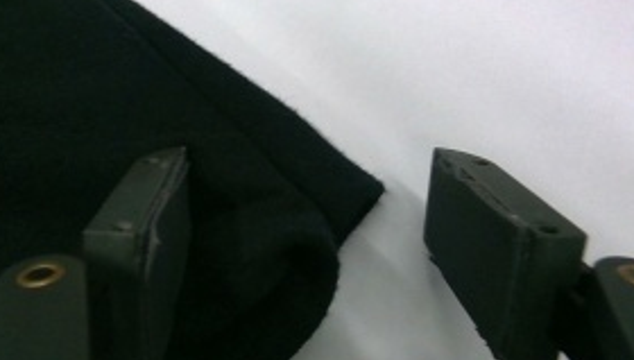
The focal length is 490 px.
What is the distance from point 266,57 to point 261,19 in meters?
0.013

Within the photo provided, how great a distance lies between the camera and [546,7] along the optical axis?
5.34 inches

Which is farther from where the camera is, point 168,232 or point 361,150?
point 361,150

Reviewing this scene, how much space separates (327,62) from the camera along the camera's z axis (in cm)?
12.9

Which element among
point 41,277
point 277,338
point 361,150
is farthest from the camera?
point 361,150

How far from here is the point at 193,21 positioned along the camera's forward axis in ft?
0.433

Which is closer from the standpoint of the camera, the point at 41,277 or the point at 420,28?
the point at 41,277

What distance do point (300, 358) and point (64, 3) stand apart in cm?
10.7

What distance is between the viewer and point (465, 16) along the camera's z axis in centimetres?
13.4

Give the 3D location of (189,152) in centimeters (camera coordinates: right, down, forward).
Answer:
(-2.7, -0.6, 10.0)

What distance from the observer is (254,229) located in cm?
9.3

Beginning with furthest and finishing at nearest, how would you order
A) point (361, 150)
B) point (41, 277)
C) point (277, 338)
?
1. point (361, 150)
2. point (277, 338)
3. point (41, 277)

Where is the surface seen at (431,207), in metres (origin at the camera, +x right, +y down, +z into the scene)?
(0.023, 0.006, 0.106)

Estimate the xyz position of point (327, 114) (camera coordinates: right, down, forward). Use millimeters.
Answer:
(2, -16, 120)

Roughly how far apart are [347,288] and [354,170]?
0.081 ft

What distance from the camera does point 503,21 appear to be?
134mm

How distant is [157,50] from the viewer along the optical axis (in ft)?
0.381

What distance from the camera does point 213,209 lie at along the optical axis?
0.096 m

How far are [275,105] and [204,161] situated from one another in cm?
2.2

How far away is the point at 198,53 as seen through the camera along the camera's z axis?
0.377 ft

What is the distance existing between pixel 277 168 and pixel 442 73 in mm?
55

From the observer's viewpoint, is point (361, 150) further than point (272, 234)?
Yes

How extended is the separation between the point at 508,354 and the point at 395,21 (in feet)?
0.295
